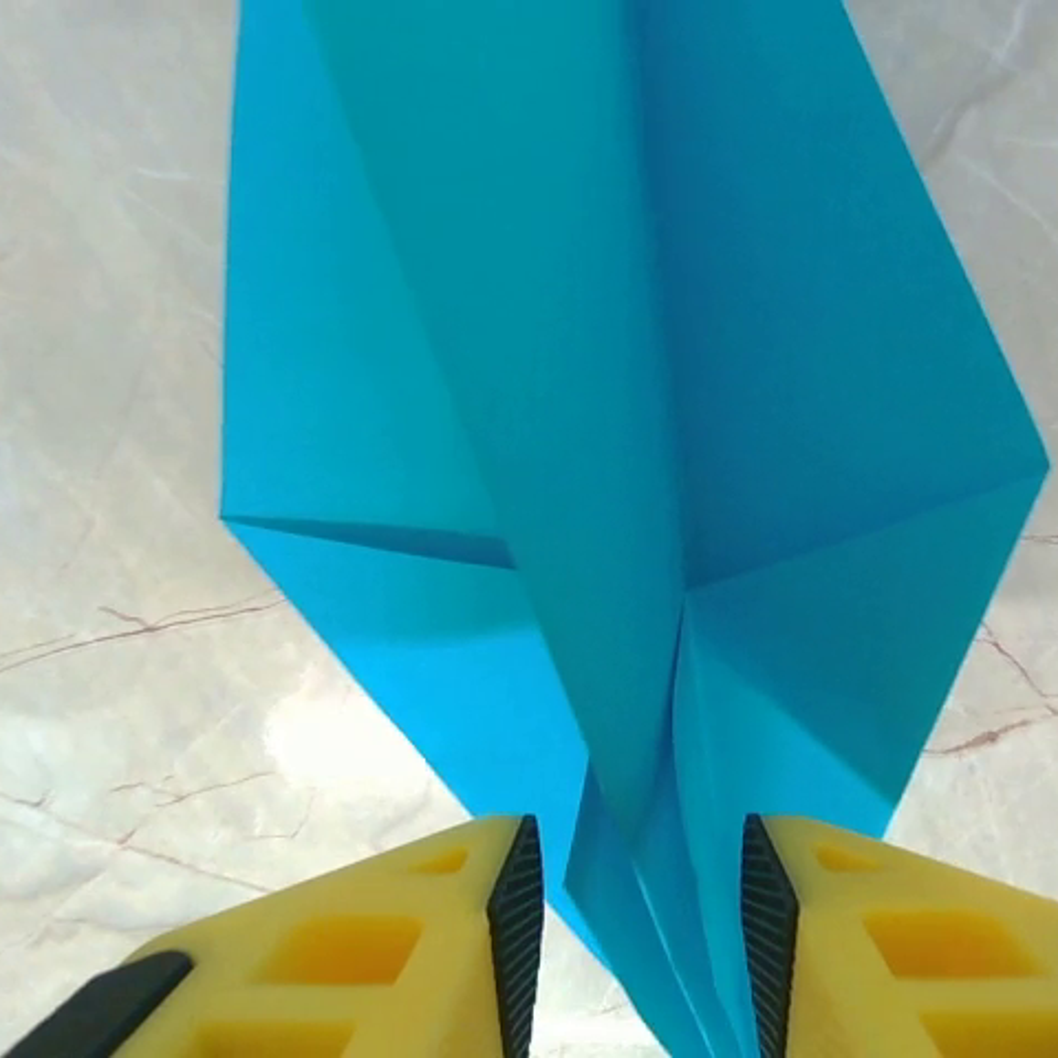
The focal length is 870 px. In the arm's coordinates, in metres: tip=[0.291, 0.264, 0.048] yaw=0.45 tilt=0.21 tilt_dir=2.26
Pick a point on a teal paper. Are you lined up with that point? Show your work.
Teal paper: pixel (660, 258)
Where the gripper would land: (647, 758)
Gap right in the image ~ 0.001 m
Gap up in the image ~ 0.063 m
Image right, in the arm's axes = (cos(yaw), sin(yaw)) = (cos(0.45), sin(0.45)) = (0.900, 0.435)
Image up, in the arm's axes = (-sin(yaw), cos(yaw)) = (-0.435, 0.900)
Move = gap right * image right + gap up * image up = 0.001 * (0.900, 0.435) + 0.063 * (-0.435, 0.900) = (-0.027, 0.057) m
Target = tip + move = (0.291, 0.264) + (-0.027, 0.057) = (0.264, 0.321) m
Distance to move = sqrt((-0.027)**2 + 0.057**2) = 0.063 m
Lined up (within 0.02 m)? 0.063 >= 0.02, so no
